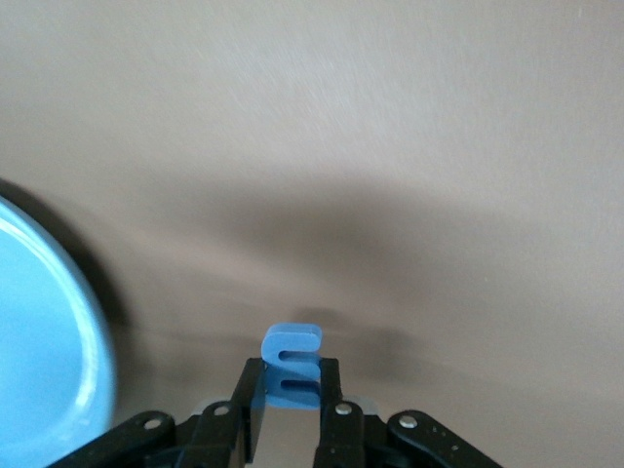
1. Give the depth of the blue plate relative to the camera. (in cm) Number only. Write unknown for anything that's not in the picture.
19.9
